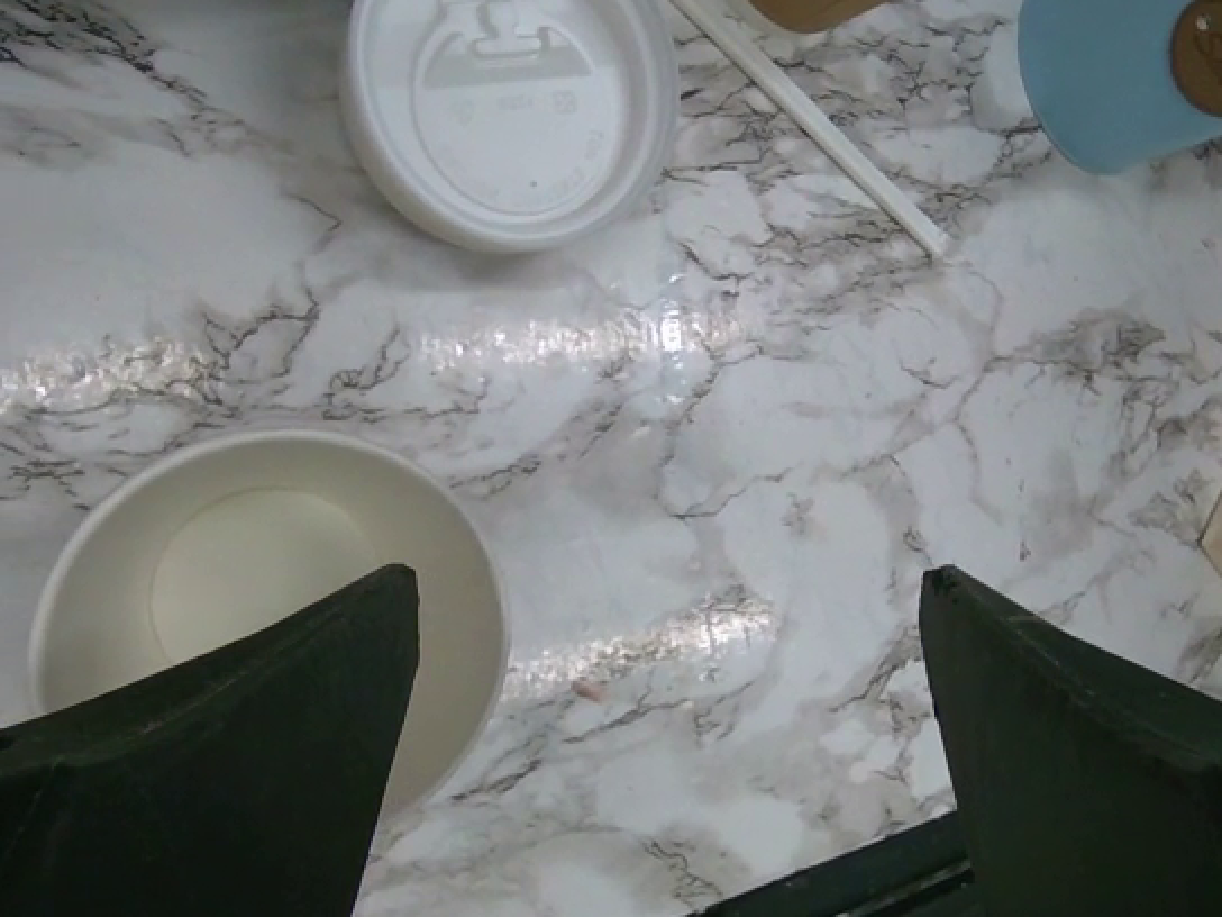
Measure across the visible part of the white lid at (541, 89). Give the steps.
Real size ≈ 9.5 cm
Endpoints: (342, 89), (677, 89)
Size in pixels = 677 − 342 = 335 px
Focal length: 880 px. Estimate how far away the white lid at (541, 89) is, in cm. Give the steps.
Depth = focal length × real size ÷ size in pixels = 880 × 9.5 ÷ 335 = 25.0 cm
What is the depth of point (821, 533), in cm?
35.3
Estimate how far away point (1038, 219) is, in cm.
41.5
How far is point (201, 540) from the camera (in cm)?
24.1
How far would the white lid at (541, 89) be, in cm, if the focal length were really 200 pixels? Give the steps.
Depth = focal length × real size ÷ size in pixels = 200 × 9.5 ÷ 335 = 5.7 cm
